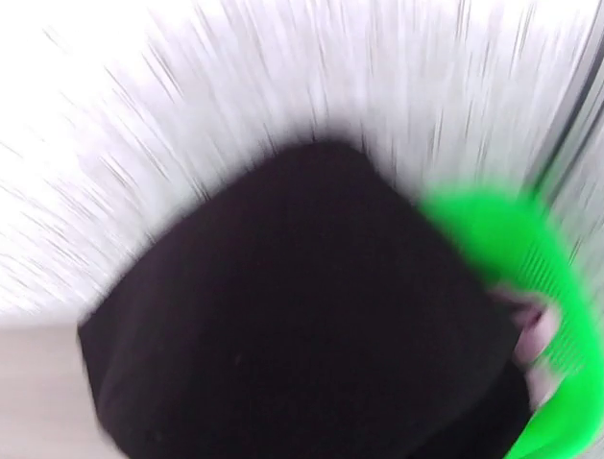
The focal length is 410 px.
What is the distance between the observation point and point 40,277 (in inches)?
14.32

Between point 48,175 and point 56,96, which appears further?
point 48,175

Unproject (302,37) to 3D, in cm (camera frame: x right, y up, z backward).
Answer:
(0.1, 11.5, -22.2)

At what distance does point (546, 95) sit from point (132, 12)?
1.019ft

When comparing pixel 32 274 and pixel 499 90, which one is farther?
pixel 32 274

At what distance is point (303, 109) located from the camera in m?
0.27

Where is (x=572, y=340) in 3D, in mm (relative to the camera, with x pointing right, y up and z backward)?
(242, -94, -284)

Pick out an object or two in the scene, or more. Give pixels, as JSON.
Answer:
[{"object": "pink garment", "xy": [530, 322]}]

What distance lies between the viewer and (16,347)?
14.70 inches

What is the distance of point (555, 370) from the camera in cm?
29.7

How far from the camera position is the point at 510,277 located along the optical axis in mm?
373

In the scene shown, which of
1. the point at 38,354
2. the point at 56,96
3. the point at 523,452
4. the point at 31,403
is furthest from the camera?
the point at 38,354

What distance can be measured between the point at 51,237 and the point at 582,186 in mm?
494

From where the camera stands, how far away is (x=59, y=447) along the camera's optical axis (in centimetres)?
31.2

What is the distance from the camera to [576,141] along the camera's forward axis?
0.28m

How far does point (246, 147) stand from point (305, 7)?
114mm

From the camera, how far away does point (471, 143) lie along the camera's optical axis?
12.37 inches

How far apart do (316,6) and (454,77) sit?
11.4 cm
